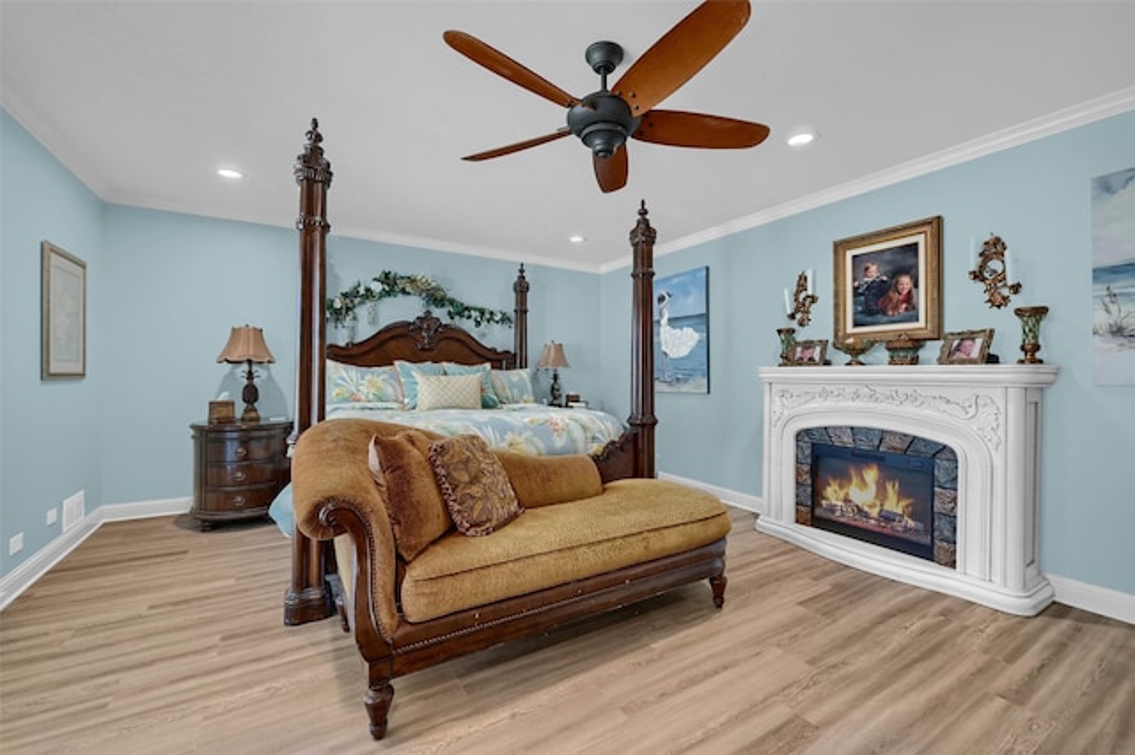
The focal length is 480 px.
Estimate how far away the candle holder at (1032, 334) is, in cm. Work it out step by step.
Opposite edges: (1030, 305), (1034, 364)
Actual size: about 31.5 cm
Size in pixels = sqrt((1034 - 1030)^2 + (364 - 305)^2) = 59 px
Depth = focal length * actual size / size in pixels = 480 * 31.5 / 59 = 256.3 cm
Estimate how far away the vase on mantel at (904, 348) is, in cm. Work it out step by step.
Opposite edges: (884, 344), (924, 344)
Actual size: about 25.9 cm
Size in pixels = 924 - 884 = 40 px
Depth = focal length * actual size / size in pixels = 480 * 25.9 / 40 = 310.8 cm
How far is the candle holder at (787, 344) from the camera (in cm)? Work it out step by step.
Opposite edges: (785, 326), (788, 366)
Actual size: about 31.1 cm
Size in pixels = sqrt((788 - 785)^2 + (366 - 326)^2) = 40 px
Depth = focal length * actual size / size in pixels = 480 * 31.1 / 40 = 373.2 cm
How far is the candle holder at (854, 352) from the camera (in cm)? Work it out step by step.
Opposite edges: (833, 343), (875, 343)
Actual size: about 29.7 cm
Size in pixels = 875 - 833 = 42 px
Depth = focal length * actual size / size in pixels = 480 * 29.7 / 42 = 339.4 cm
